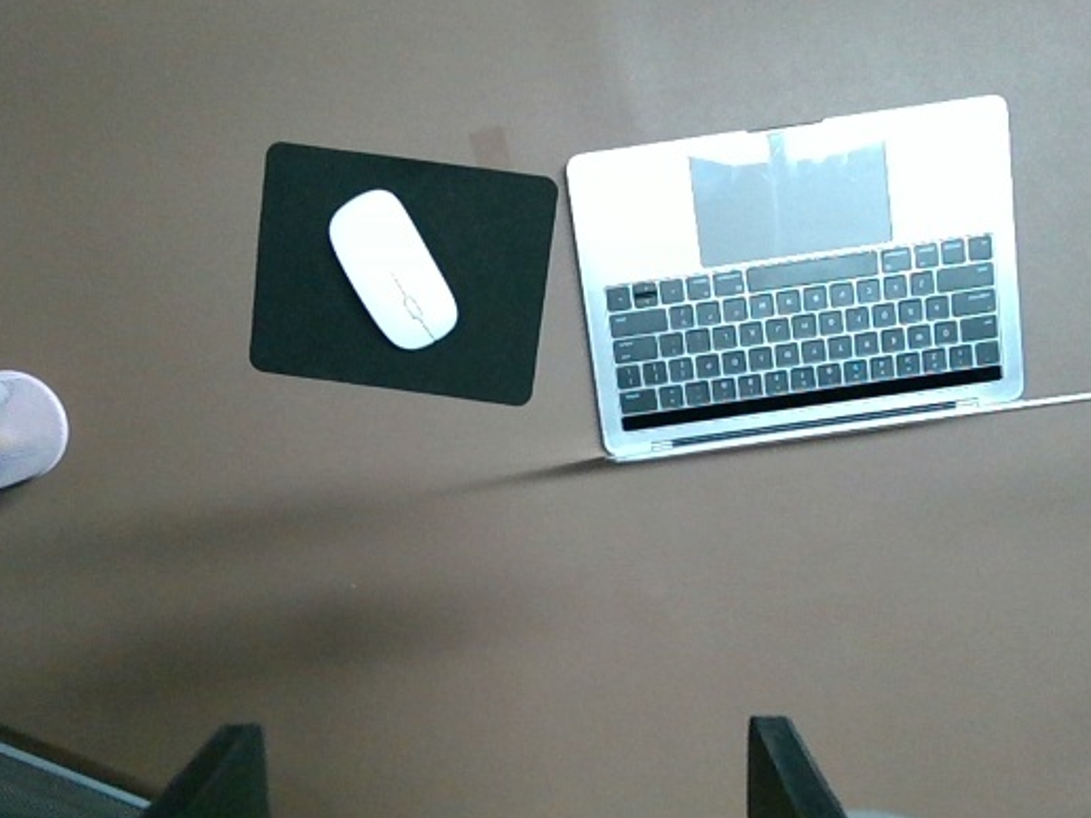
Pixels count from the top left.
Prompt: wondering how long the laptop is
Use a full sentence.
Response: The object referred to as the laptop is roughly 0.301 m long.

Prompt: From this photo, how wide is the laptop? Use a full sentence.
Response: The real width of the laptop is roughly 0.214 m.

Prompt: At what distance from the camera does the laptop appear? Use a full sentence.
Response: The depth of the laptop is 0.570 m.

